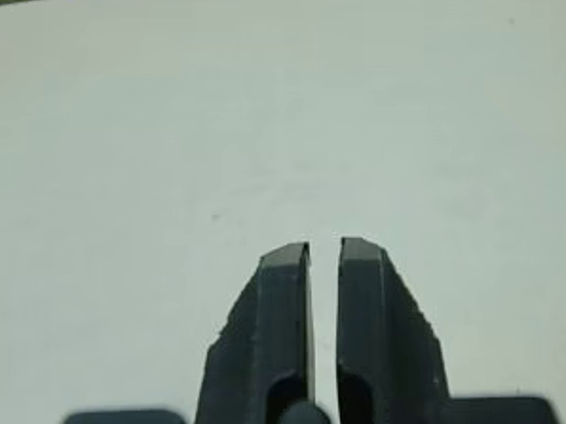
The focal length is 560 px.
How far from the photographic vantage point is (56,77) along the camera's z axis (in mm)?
384

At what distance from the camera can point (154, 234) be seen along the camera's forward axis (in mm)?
230

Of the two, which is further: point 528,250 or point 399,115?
point 399,115

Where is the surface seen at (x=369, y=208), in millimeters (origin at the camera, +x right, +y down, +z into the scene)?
(34, -1, 224)

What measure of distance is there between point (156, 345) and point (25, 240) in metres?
0.093

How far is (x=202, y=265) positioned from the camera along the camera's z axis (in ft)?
0.690

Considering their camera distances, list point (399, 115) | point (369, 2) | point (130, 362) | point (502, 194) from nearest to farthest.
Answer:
point (130, 362)
point (502, 194)
point (399, 115)
point (369, 2)

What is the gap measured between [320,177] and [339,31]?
0.174 m

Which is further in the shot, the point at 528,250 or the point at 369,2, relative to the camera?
the point at 369,2

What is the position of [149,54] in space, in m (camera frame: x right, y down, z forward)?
(-0.088, -0.103, 0.396)

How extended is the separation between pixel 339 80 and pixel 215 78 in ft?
0.248

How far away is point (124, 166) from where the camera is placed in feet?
0.913

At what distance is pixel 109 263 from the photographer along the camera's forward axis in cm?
21.9

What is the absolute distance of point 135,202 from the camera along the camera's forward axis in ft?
0.826

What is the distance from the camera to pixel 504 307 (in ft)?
0.565

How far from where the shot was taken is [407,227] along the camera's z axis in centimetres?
21.1

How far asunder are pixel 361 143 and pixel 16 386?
17.2cm

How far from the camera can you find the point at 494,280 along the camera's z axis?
182 mm

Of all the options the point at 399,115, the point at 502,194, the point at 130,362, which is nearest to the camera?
the point at 130,362

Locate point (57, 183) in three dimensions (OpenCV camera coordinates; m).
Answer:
(-0.105, -0.013, 0.274)

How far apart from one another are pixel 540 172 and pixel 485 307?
0.270ft

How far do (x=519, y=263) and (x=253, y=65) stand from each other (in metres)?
0.222

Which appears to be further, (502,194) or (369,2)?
(369,2)
